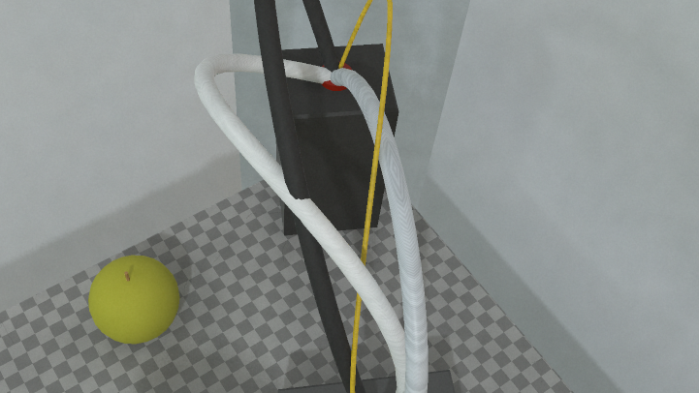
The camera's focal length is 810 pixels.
The actual distance between the point at (x=428, y=149) and the point at (x=532, y=198) is close to 97.6 cm.
The actual distance between the point at (x=356, y=373) and the point at (x=685, y=266) is close to 31.5 cm.
The actual distance between the point at (x=330, y=202) and the point at (x=120, y=307) is close to 18.1 cm.
From the lens, the point at (x=532, y=198) is about 78.6 cm away.
The scene depth at the point at (x=330, y=202) is 65.2 cm.
The camera is separated from the point at (x=120, y=307) by 57.8 cm.
Given the point at (x=428, y=149) and the point at (x=356, y=373), the farther one from the lens is the point at (x=428, y=149).
From the viewpoint of this photo, the point at (x=685, y=266) is 64.9 cm away.
